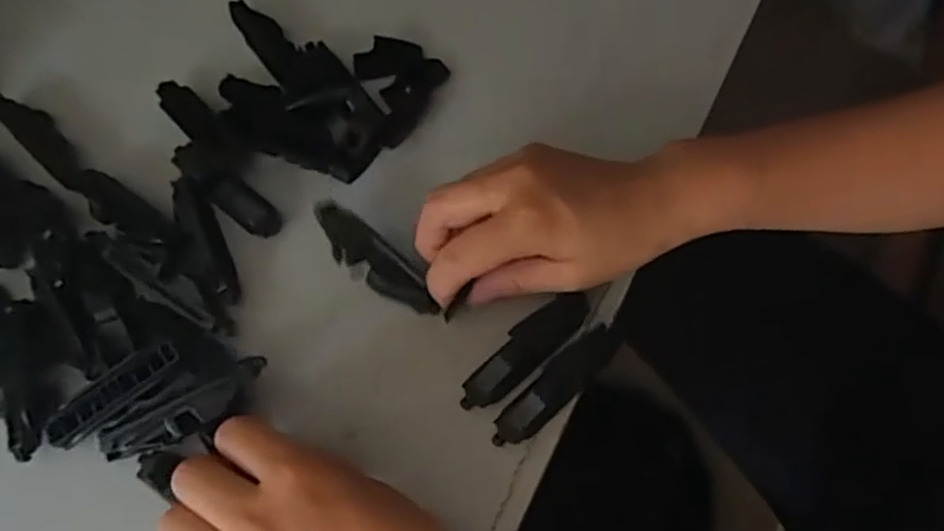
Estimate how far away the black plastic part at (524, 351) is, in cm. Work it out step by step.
Edges: (461, 406), (584, 293)
Actual size ≈ 8.4 cm
Size in the image = √((584 − 461)² + (406 − 293)²) = 167 px
Focal length ≈ 700 px
Distance = focal length × actual size ÷ size in the image = 700 × 8.4 ÷ 167 = 35.2 cm
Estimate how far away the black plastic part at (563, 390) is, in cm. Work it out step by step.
Edges: (493, 442), (617, 330)
Actual size ≈ 8.2 cm
Size in the image = √((617 − 493)² + (442 − 330)²) = 167 px
Distance = focal length × actual size ÷ size in the image = 700 × 8.2 ÷ 167 = 34.4 cm
